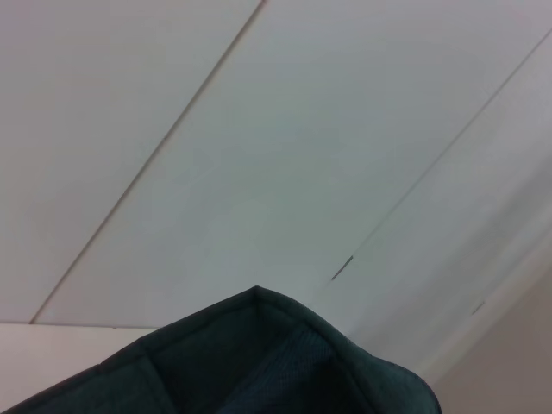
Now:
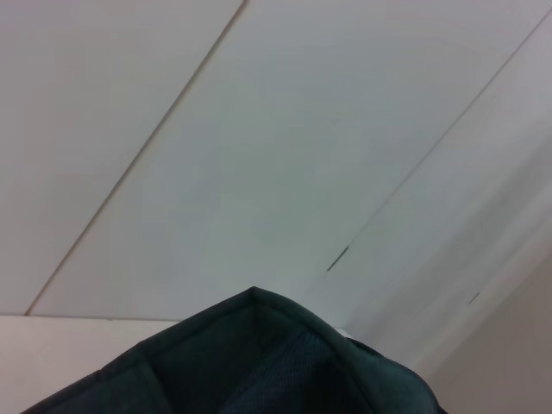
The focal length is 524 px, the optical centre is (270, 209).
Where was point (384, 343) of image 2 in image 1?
[388, 352]
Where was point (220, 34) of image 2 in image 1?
[228, 46]
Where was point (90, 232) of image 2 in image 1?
[97, 241]
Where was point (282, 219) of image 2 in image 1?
[287, 228]
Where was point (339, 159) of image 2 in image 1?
[345, 169]
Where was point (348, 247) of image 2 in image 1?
[352, 256]
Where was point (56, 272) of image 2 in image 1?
[62, 281]
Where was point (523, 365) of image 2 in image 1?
[527, 374]
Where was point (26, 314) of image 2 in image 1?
[31, 322]
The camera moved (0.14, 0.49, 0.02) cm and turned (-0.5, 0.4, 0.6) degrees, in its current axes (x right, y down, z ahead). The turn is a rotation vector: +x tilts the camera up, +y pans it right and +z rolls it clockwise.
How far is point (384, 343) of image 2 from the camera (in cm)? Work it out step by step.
Match in image 1: (388, 352)
Lens distortion: small
Corrected for the turn = (388, 352) rotated by (0.5, -0.4, -0.6) degrees = (385, 346)
Parallax in y = 346 - 343 = 3 px, too small to triangulate
Estimated depth: about 111.0 cm
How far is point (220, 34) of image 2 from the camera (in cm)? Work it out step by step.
Match in image 1: (228, 46)
Lens distortion: small
Corrected for the turn = (228, 46) rotated by (0.5, -0.4, -0.6) degrees = (222, 41)
Parallax in y = 41 - 34 = 7 px, too small to triangulate
Estimated depth: about 35.5 cm
